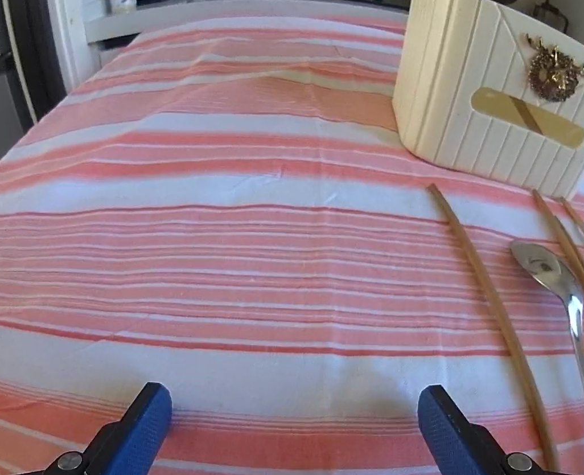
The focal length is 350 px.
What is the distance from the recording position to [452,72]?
183 millimetres

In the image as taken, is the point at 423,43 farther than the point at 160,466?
Yes

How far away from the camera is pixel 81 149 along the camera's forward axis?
227 mm

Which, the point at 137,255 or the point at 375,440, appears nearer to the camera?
the point at 375,440

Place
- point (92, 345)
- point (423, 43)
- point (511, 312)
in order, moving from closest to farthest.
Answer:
point (92, 345) < point (511, 312) < point (423, 43)

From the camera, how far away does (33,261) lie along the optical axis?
0.151 m

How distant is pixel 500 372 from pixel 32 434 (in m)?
0.190

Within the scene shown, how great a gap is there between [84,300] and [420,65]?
0.789 feet

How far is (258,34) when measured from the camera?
478mm

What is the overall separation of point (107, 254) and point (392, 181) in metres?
0.163

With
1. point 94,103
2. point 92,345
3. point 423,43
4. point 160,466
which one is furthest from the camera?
point 94,103

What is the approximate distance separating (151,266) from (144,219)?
0.034m

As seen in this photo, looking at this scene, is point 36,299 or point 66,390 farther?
point 36,299

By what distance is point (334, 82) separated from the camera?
0.322m

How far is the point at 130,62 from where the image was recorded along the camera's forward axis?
16.12 inches

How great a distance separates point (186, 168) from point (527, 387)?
0.212m

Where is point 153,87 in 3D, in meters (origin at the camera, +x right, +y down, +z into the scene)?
(-0.137, -0.156, 0.316)

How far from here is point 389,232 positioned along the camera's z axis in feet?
0.567

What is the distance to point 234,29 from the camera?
1.637 feet

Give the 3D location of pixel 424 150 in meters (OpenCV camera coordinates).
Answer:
(0.090, -0.062, 0.226)

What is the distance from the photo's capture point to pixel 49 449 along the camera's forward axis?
87 millimetres

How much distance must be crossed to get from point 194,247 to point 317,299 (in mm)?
62

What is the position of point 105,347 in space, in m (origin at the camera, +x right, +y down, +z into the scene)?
(-0.074, 0.041, 0.120)
